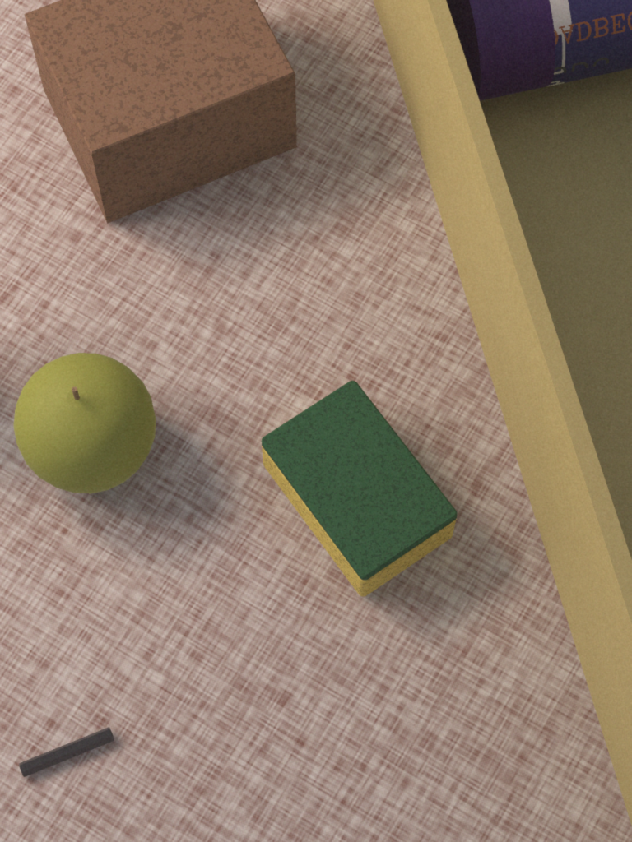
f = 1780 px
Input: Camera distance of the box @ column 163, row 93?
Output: 88.3 centimeters.
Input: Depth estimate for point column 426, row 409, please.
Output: 89.6 centimeters.
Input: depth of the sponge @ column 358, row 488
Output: 84.5 centimeters.
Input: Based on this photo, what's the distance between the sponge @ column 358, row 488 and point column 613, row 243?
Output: 20.2 centimeters.
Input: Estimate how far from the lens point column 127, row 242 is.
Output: 93.3 centimeters.
